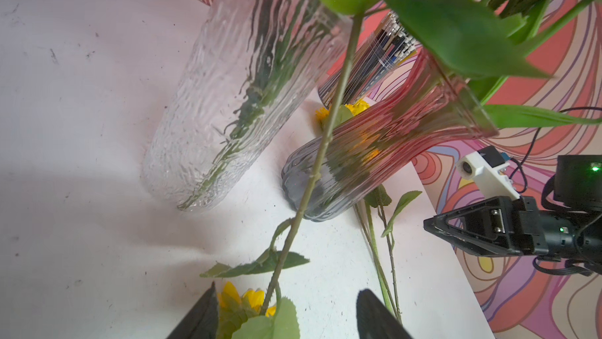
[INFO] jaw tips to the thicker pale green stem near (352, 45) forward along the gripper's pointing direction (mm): 54
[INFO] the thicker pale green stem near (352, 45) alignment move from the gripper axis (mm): right 30, then up 92
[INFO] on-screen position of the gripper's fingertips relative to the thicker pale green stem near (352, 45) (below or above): below
